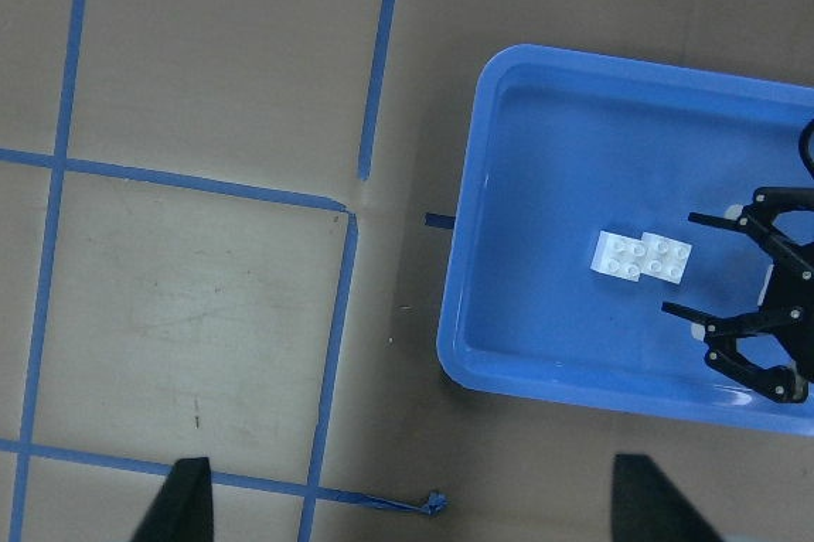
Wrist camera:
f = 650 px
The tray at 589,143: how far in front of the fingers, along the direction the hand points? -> 370 millimeters.
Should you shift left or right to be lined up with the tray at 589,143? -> Right.
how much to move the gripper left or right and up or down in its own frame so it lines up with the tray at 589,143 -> 166 millimeters to the right, then 86 millimeters up.
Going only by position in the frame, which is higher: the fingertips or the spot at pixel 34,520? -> The fingertips.
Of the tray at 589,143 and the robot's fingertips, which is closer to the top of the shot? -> The tray at 589,143.
